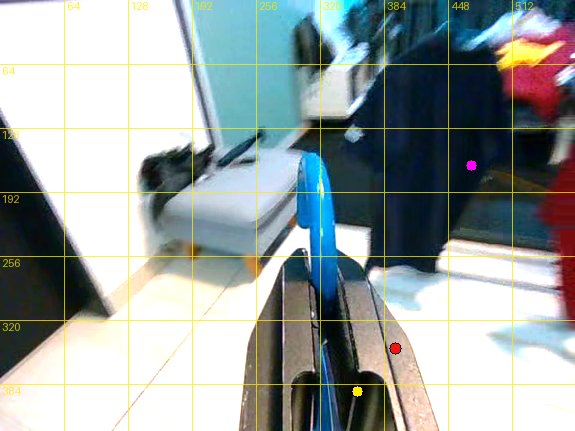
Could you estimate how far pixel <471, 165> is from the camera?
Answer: 94.2 centimeters
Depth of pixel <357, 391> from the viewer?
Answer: 6.7 centimeters
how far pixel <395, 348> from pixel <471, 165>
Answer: 99.4 centimeters
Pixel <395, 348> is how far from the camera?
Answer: 7.0 centimeters
